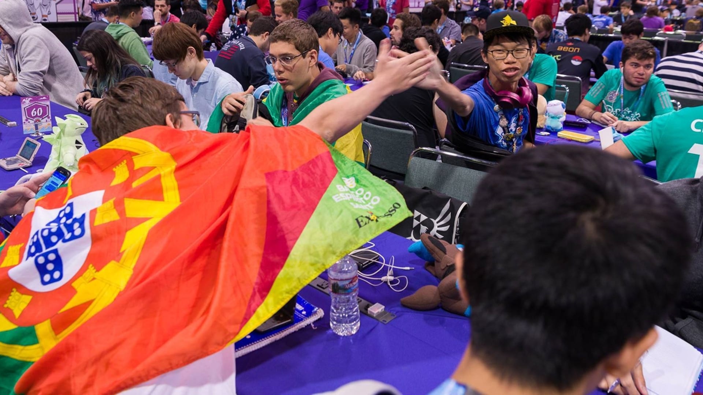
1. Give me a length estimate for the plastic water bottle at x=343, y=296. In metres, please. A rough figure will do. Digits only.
0.2
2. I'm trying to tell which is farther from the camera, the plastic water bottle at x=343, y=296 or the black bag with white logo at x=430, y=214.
black bag with white logo
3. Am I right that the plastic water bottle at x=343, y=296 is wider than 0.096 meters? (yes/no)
No
